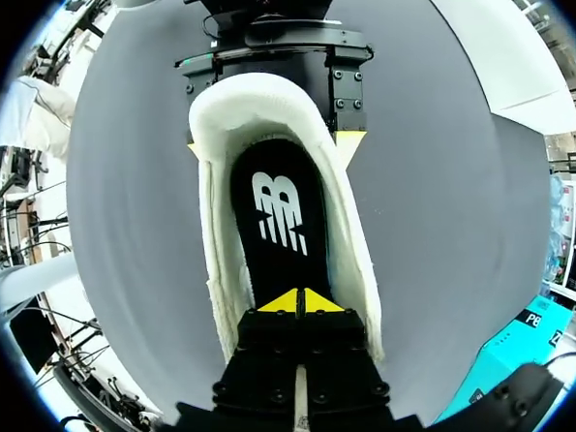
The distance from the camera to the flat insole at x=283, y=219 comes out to 13.3 cm.
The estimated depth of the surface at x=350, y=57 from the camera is 9.3 cm.
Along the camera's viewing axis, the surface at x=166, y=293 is 18.1 cm out.
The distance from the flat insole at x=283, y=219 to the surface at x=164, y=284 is 15.6 cm.
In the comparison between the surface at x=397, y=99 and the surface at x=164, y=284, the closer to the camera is the surface at x=397, y=99.
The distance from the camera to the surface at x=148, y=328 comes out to 18.9 cm.
